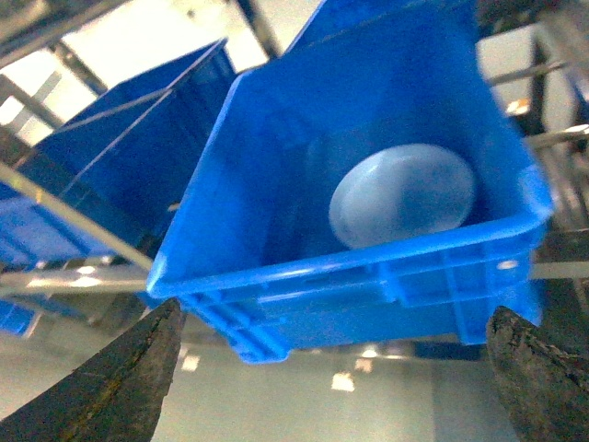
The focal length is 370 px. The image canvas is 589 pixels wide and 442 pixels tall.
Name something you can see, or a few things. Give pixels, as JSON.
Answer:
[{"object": "blue tray", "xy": [340, 296]}]

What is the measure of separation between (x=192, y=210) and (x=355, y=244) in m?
0.203

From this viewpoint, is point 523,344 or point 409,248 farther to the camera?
point 409,248

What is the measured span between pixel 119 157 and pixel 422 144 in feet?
1.686

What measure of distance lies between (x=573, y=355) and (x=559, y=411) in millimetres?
12

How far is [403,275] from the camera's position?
268mm

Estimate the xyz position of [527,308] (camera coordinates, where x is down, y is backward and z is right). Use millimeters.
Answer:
(64, -293, 181)

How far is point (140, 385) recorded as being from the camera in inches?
3.05

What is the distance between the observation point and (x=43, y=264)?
82.2 cm

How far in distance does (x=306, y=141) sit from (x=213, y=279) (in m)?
0.433

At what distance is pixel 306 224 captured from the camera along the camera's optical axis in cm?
55.1

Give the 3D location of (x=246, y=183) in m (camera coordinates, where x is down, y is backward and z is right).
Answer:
(-0.065, -0.528, -0.080)

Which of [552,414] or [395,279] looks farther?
[395,279]

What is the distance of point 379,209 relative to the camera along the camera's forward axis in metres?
0.503

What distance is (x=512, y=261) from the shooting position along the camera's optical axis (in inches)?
9.82

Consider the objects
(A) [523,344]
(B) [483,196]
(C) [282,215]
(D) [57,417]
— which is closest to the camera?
(D) [57,417]

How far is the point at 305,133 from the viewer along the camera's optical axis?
680mm

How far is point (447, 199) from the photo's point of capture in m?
0.459
